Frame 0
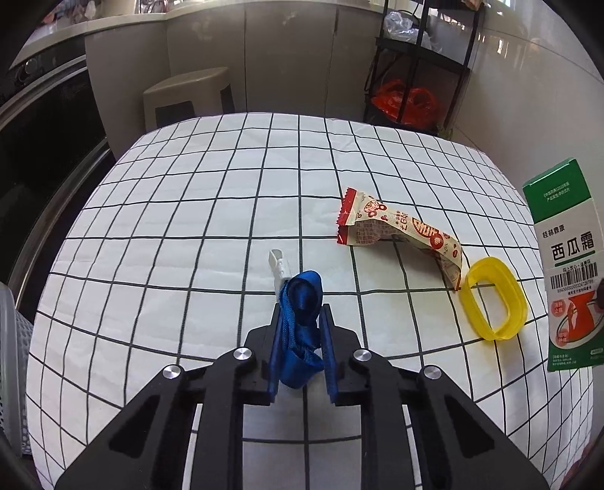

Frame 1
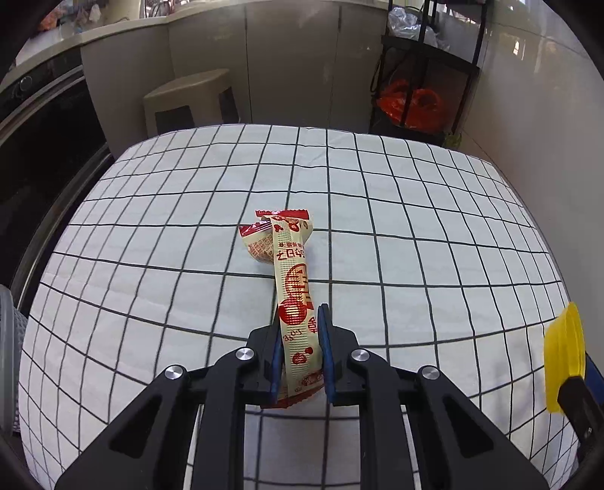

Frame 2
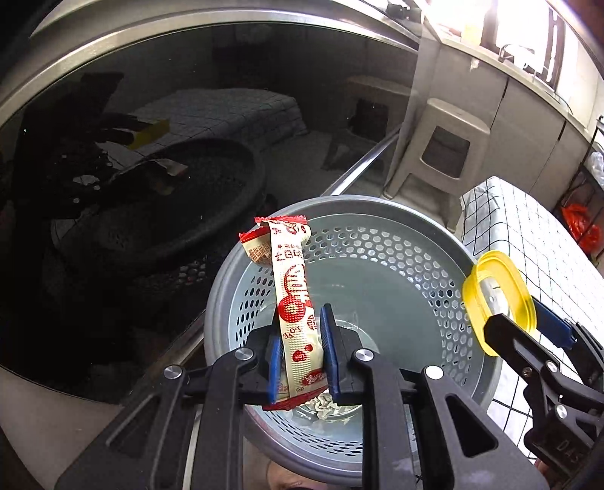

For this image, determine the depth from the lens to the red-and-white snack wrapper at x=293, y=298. 9.2 cm.
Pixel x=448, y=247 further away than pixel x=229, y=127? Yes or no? No.
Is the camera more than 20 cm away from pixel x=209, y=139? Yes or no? Yes.
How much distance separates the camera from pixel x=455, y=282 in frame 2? 20.8 cm.
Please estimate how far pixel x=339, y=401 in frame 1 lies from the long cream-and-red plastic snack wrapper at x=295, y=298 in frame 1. 4.4 cm.
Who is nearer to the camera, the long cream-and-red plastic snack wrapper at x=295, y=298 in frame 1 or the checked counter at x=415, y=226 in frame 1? The long cream-and-red plastic snack wrapper.
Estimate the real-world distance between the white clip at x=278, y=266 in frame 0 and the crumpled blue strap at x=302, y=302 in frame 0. 4.2 cm.
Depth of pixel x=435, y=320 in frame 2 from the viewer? 24.0 cm.
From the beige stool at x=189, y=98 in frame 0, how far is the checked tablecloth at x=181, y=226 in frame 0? 62.0 cm.
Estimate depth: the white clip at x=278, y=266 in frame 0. 14.6 cm.
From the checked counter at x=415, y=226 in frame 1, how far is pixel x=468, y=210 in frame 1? 9.3 cm.
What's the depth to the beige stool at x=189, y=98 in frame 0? 52.8 cm.
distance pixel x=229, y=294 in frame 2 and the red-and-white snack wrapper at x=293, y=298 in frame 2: 9.5 cm.
